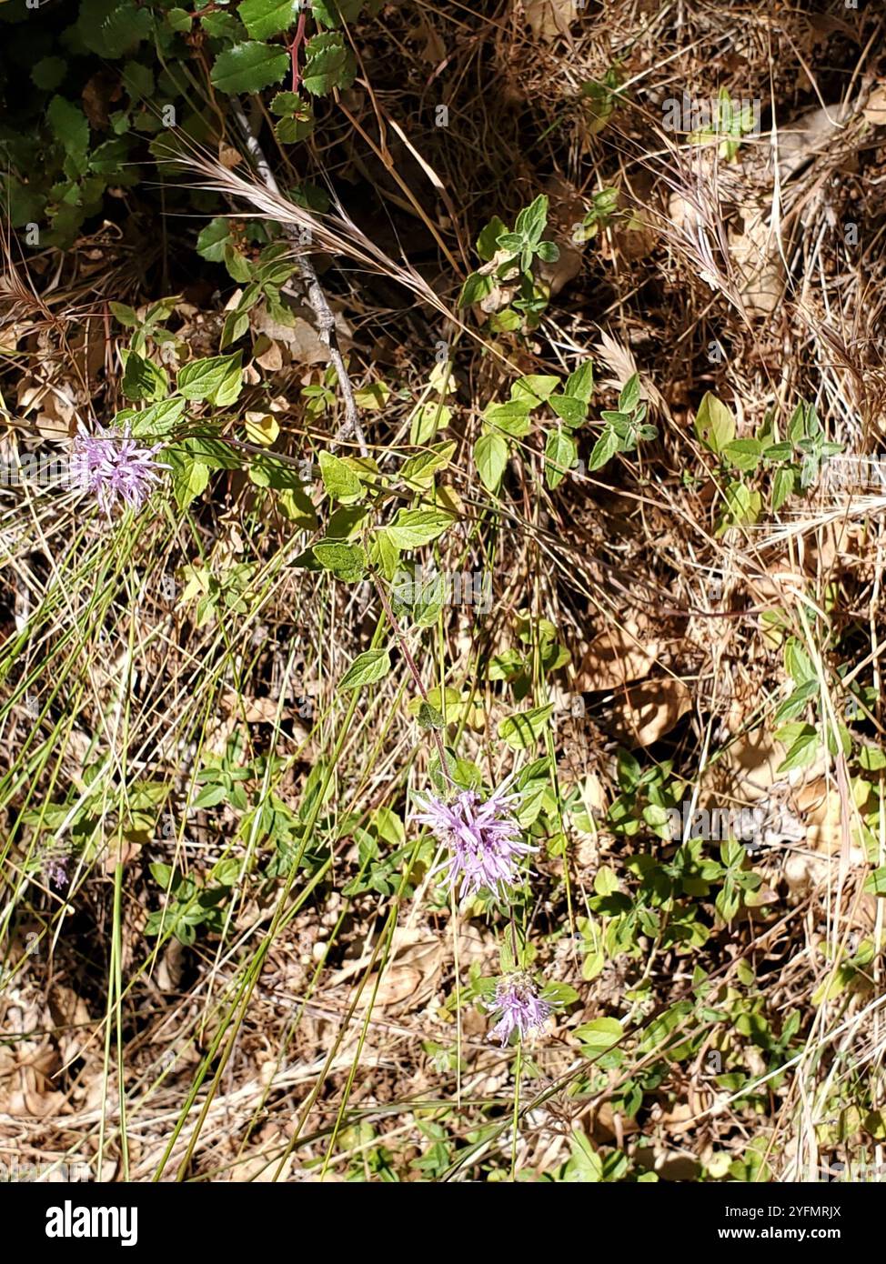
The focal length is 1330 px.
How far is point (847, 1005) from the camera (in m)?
0.401
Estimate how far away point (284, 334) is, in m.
0.406
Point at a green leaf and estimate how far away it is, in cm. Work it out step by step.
Location: (249, 67)
Opposite edges: (210, 77), (288, 57)
Size in the image = √((288 - 210)² + (77 - 57)²) = 81 px
True size ≈ 2.1 cm
Depth = focal length · true size / size in the image = 1330 · 2.1 / 81 = 34.5 cm
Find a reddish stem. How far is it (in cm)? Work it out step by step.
Location: (295, 51)
Opposite edges: (294, 91), (301, 13)
Size in the image = √((301 - 294)² + (91 - 13)²) = 78 px
True size ≈ 2.0 cm
Depth = focal length · true size / size in the image = 1330 · 2.0 / 78 = 34.1 cm
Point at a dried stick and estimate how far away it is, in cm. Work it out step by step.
Location: (312, 292)
Opposite edges: (234, 97), (368, 454)
Size in the image = √((368 - 234)² + (454 - 97)²) = 381 px
True size ≈ 11.2 cm
Depth = focal length · true size / size in the image = 1330 · 11.2 / 381 = 39.1 cm
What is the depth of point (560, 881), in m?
0.435
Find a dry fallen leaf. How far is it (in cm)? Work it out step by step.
Location: (617, 658)
Opposite edges: (575, 681), (658, 641)
Size in the image = √((658 - 575)² + (681 - 641)²) = 92 px
True size ≈ 2.9 cm
Depth = focal length · true size / size in the image = 1330 · 2.9 / 92 = 41.9 cm
